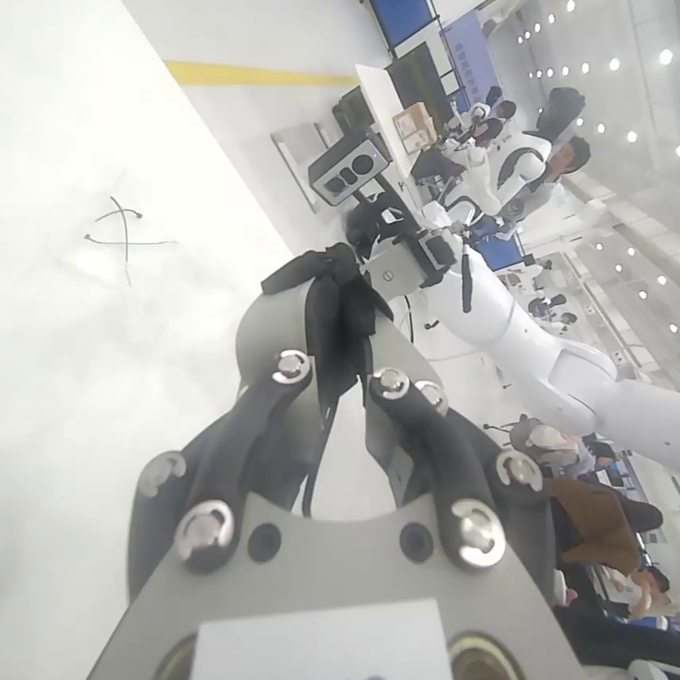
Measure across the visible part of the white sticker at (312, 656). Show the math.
Physical span ≈ 3.3 cm
Endpoints: (196, 656), (447, 656)
Apparent span = 447 - 196 = 251 px
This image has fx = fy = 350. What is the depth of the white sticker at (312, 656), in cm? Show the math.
Depth = focal length × physical span / apparent span = 350 × 3.3 / 251 = 4.6 cm
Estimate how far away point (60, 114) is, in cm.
33.3
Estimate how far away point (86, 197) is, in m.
0.328
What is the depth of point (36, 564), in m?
0.223
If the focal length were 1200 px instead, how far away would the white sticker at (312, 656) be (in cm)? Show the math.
Depth = focal length × physical span / apparent span = 1200 × 3.3 / 251 = 15.8 cm
